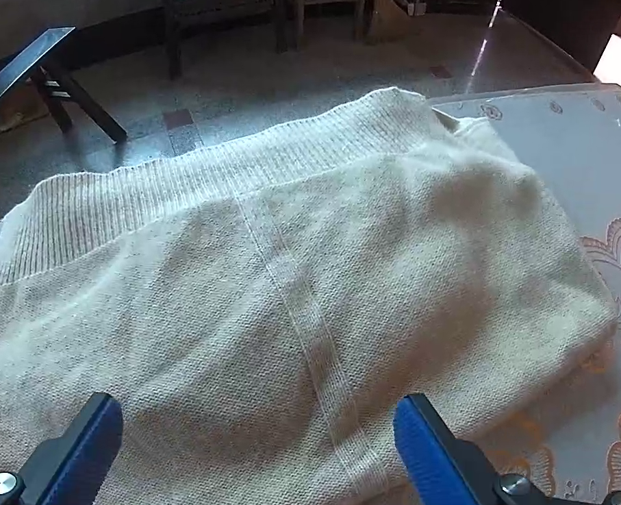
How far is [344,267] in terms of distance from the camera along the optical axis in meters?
0.26

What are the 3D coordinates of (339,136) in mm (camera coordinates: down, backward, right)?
(-93, -331, 24)

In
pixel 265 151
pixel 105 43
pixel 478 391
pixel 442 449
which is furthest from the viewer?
pixel 105 43

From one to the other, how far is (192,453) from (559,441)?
248 mm

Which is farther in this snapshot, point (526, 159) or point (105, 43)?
point (105, 43)

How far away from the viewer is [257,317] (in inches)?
9.26

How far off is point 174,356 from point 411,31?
244.9 centimetres

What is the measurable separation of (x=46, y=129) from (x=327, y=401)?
6.163 ft

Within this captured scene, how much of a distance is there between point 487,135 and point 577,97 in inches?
10.99

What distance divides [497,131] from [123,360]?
41.3 cm

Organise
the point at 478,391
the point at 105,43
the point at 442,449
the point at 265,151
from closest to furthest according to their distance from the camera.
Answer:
the point at 442,449
the point at 478,391
the point at 265,151
the point at 105,43

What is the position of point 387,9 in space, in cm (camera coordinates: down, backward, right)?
(-134.3, -203.4, 46.0)

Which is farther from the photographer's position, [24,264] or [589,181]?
[589,181]

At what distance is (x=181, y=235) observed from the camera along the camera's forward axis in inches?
10.40

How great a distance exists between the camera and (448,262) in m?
0.27

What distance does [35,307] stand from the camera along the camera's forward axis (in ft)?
0.79

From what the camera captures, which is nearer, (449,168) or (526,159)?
(449,168)

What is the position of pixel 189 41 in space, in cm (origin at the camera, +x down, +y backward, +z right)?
(-112.2, -195.5, -59.7)

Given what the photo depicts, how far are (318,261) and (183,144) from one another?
139.3cm

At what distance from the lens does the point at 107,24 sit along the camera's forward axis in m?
1.77

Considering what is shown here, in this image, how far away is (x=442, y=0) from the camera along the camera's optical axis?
7.901ft

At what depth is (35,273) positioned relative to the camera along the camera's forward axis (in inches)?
9.97

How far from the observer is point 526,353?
0.25 m
